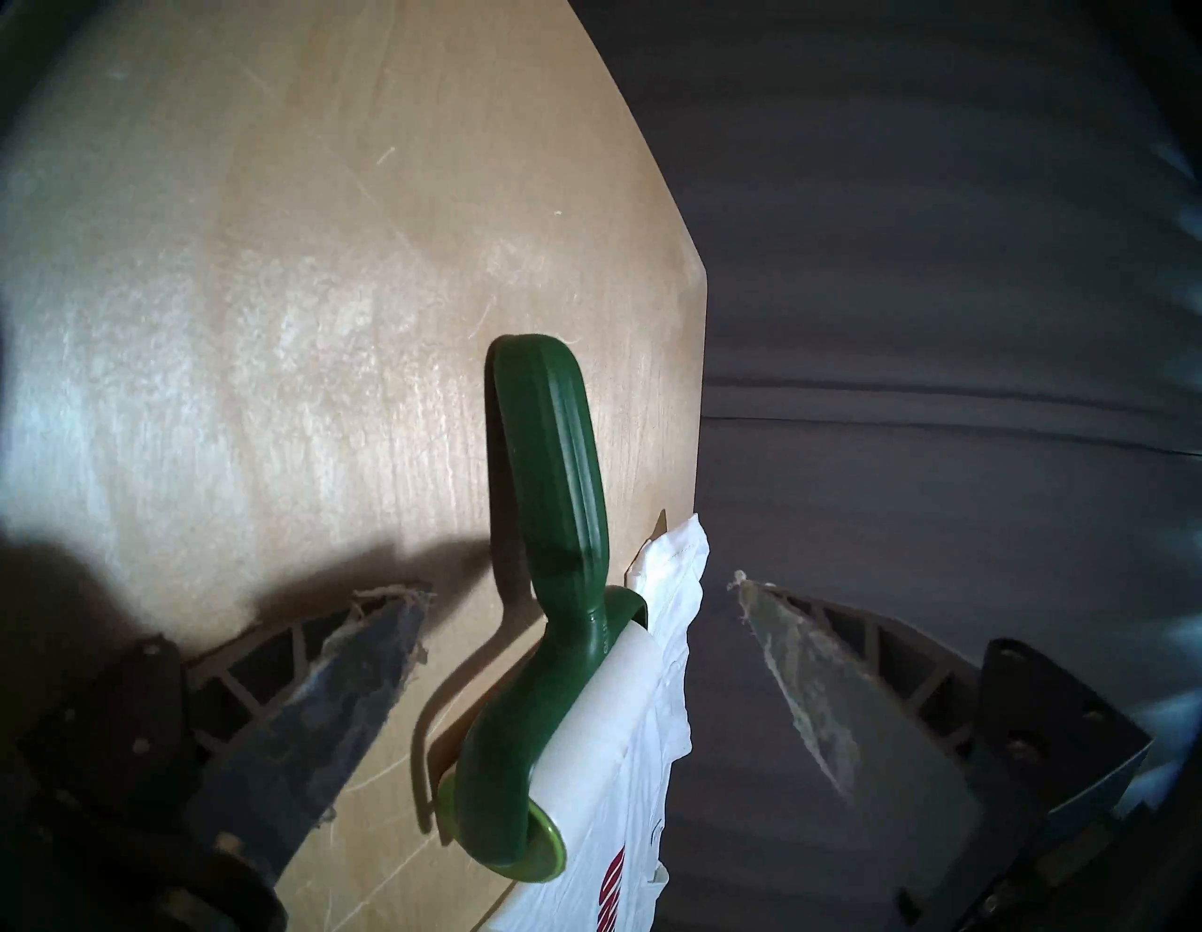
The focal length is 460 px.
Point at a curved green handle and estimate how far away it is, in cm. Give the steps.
Location: (536, 373)
Edges: (526, 880), (581, 376)
Size in pixels = √((581 − 526)² + (880 − 376)²) = 507 px
True size ≈ 15.2 cm
Depth = focal length × true size ÷ size in pixels = 460 × 15.2 ÷ 507 = 13.8 cm
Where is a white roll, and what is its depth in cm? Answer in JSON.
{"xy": [578, 765], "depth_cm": 12.9}
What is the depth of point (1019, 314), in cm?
78.3
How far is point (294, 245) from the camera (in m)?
0.078
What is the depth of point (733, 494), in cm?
104.6
